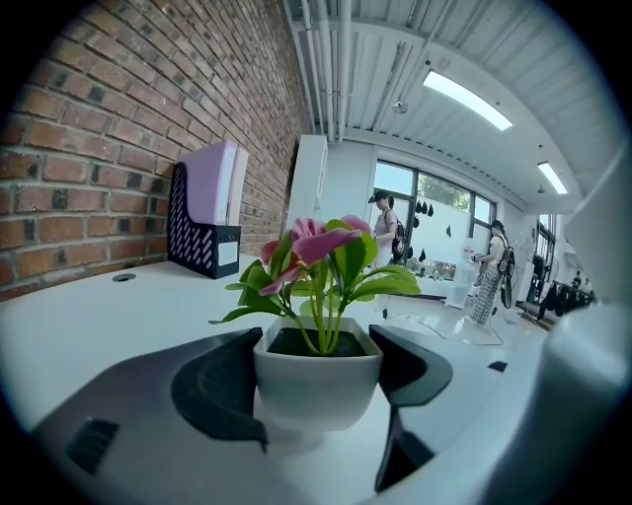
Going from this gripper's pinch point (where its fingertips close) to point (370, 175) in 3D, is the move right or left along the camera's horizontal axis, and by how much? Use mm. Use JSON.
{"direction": "right", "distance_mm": 948}

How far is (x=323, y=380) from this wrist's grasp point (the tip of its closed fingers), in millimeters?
51

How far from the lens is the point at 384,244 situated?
5.162 ft

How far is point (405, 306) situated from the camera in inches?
87.06

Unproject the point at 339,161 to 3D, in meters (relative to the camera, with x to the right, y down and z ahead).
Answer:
(0.402, -1.608, 2.365)

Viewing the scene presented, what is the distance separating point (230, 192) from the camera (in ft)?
1.047

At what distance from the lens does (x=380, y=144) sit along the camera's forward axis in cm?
223.1

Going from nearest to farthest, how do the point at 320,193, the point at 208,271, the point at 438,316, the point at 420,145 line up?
the point at 208,271, the point at 320,193, the point at 438,316, the point at 420,145

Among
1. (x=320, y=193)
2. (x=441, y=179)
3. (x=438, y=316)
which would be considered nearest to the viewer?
(x=320, y=193)

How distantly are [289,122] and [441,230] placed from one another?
3.355 meters

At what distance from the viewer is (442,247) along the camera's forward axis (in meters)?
2.631

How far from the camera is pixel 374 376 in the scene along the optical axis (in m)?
0.061

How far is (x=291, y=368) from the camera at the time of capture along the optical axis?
0.203 feet

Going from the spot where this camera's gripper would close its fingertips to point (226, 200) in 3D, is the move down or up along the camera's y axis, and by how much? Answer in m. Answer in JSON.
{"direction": "up", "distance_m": 0.178}

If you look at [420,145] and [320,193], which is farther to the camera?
[420,145]

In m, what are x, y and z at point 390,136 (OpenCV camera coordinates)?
(1.376, -2.157, 2.185)

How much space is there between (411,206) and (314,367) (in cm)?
332.0

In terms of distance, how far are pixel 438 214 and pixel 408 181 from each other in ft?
3.166

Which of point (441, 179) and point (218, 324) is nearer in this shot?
point (218, 324)

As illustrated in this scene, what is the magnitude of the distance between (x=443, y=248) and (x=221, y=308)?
3.771 meters

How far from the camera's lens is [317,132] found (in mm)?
2231

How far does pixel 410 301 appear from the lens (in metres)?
2.460

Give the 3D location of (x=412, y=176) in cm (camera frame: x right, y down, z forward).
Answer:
(195.6, -156.5, 254.0)

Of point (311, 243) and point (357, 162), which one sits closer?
point (311, 243)

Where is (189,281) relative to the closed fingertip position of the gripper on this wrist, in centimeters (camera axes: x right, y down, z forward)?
(-30.2, 1.4, 17.1)

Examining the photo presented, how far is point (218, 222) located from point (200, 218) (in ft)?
0.181

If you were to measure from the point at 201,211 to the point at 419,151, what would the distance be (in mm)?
3442
